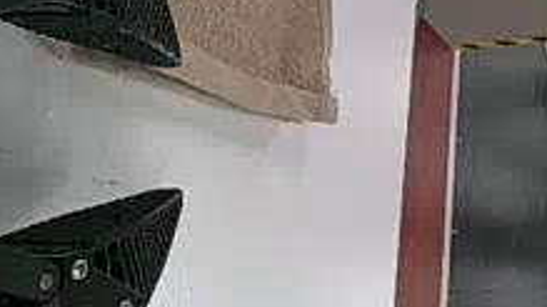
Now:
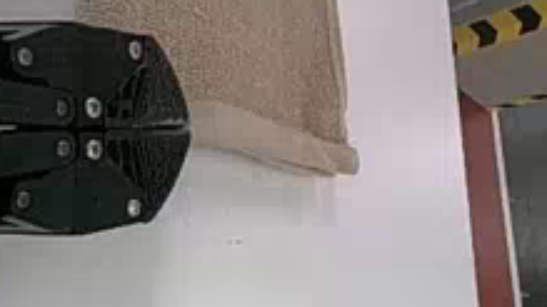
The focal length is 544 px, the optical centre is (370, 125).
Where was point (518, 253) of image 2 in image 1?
[455, 191]
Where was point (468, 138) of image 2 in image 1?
[427, 73]
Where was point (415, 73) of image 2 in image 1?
[373, 5]
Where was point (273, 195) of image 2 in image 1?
[174, 131]
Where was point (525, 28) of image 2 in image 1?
out of view
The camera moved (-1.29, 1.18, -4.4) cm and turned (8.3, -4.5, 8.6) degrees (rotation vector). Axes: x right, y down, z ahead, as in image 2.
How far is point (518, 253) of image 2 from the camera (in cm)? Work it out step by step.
In image 1: (455, 191)
Lens distortion: small
With the camera's turn undone = (455, 191) rotated by (-8.3, 4.5, -8.6) degrees = (518, 257)
Parallax in y = 257 − 253 = 4 px, too small to triangulate
Depth by eye ≈ 307.6 cm
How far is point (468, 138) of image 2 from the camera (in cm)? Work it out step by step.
In image 1: (427, 73)
Lens distortion: small
With the camera's turn undone = (427, 73) rotated by (-8.3, 4.5, -8.6) degrees = (468, 140)
Parallax in y = 140 − 138 = 2 px, too small to triangulate
Depth by eye ≈ 284.3 cm
